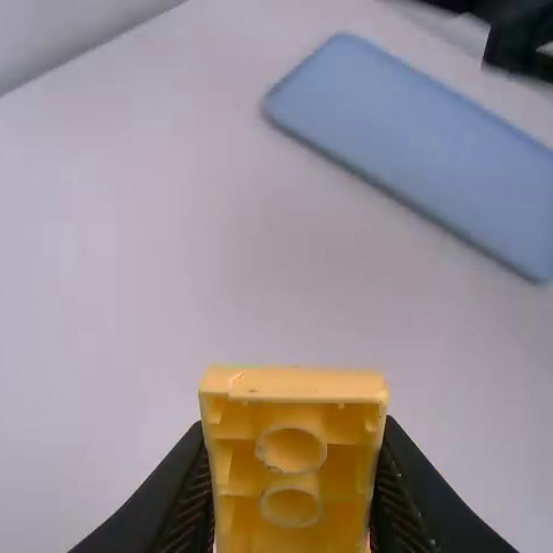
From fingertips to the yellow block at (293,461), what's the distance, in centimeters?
1.5 cm
